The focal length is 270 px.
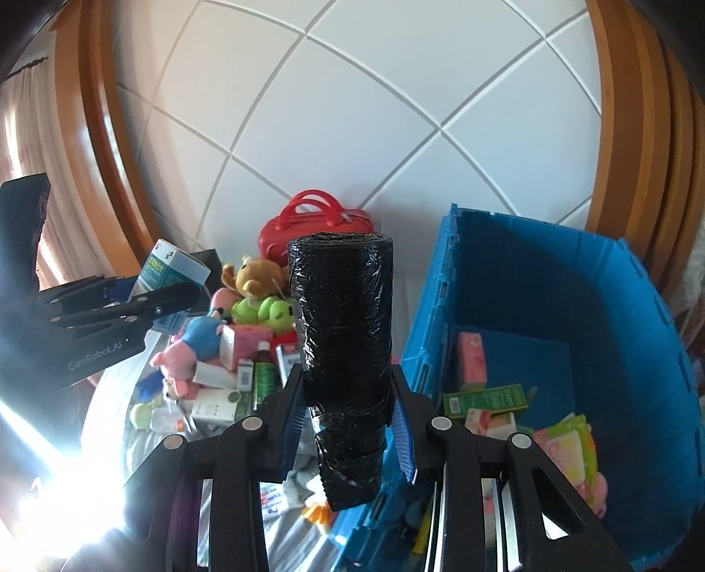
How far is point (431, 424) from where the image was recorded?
7.4cm

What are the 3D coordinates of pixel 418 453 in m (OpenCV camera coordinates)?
(0.020, 0.045, 0.066)

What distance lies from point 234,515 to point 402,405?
66 millimetres

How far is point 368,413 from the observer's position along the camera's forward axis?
100 millimetres

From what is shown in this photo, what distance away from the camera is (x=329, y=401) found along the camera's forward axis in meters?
0.098

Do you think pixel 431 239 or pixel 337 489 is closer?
pixel 337 489

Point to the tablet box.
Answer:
(169, 274)

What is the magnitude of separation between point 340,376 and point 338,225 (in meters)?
0.540

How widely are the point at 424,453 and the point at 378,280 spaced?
5.8 centimetres

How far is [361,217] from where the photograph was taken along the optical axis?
1.963ft

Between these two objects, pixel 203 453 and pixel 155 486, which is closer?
pixel 155 486

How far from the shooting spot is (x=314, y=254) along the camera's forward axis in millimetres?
86

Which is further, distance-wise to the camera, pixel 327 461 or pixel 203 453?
pixel 327 461

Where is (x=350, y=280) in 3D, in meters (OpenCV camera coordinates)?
(0.000, -0.005, 0.088)

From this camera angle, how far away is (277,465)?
6.3 cm

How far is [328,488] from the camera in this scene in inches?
4.34

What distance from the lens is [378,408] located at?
10.2 cm

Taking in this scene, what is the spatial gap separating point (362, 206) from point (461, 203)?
21.9 centimetres

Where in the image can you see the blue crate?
(630, 308)
